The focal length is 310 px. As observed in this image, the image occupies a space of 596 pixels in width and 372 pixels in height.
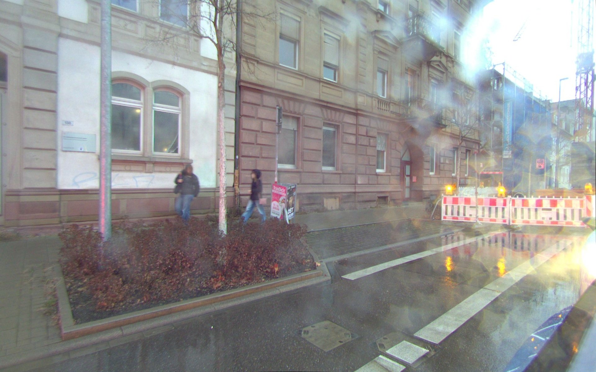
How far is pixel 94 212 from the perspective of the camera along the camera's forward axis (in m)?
7.59

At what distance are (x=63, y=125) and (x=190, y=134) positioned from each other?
3007 mm

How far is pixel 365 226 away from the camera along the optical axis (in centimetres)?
981

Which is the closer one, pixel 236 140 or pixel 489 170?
pixel 236 140

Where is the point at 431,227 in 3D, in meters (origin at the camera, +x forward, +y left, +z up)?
(10.20, -4.55, -1.42)

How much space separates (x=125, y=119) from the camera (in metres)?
8.21

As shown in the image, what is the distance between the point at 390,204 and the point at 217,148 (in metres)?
9.58

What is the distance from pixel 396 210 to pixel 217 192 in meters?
7.90

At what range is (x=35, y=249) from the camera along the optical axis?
6.03 m

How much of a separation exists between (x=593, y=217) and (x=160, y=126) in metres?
13.8

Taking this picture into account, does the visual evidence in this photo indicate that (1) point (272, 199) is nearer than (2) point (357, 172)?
Yes

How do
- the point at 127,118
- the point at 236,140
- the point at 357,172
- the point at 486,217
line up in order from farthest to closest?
1. the point at 357,172
2. the point at 486,217
3. the point at 236,140
4. the point at 127,118

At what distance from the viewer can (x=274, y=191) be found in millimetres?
8105

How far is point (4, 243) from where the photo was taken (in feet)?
19.7

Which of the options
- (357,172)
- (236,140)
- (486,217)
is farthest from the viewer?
(357,172)

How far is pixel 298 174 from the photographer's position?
38.3 ft

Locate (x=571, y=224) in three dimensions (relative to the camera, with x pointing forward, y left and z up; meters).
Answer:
(9.93, -8.94, -1.30)

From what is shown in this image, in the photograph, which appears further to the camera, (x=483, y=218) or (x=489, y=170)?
(x=489, y=170)

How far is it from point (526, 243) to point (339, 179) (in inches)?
271

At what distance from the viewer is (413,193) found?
1835 centimetres

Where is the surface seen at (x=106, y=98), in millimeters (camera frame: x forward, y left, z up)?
(7747, 4719, 2040)

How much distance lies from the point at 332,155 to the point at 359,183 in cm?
189

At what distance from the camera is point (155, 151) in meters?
8.72
